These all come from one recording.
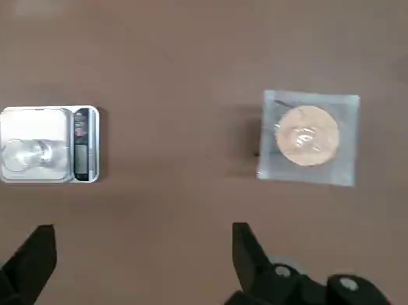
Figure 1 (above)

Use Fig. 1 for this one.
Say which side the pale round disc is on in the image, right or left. right
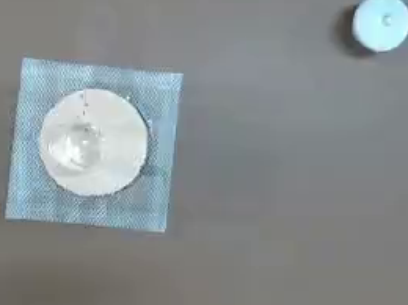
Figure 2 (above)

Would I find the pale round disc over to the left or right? left
